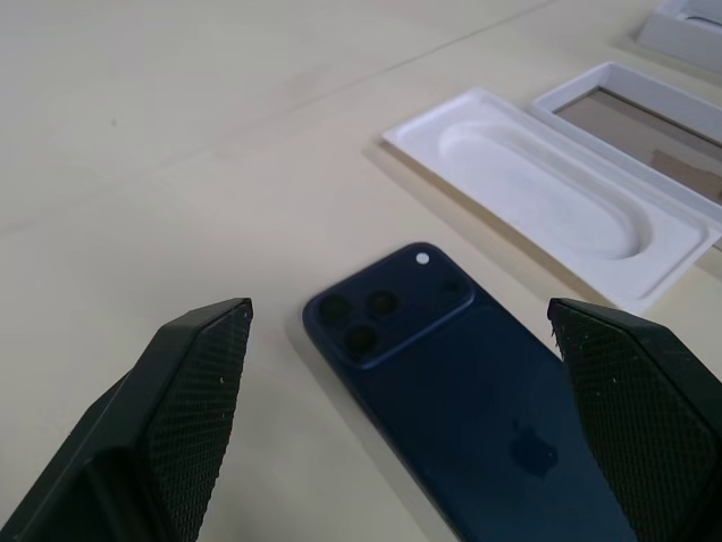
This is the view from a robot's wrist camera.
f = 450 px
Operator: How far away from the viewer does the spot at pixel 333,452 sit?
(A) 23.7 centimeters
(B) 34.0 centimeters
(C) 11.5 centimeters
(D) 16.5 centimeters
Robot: D
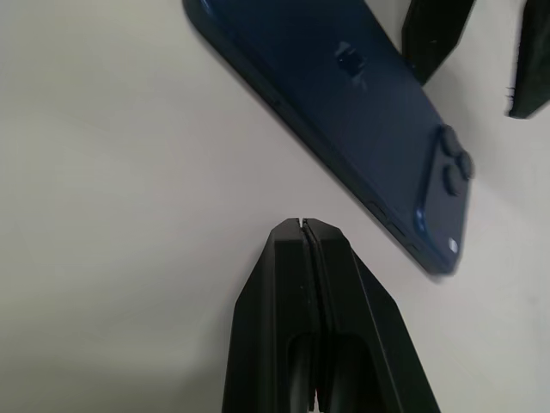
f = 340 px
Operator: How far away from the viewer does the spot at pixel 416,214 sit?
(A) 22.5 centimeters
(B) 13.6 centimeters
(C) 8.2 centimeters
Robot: B
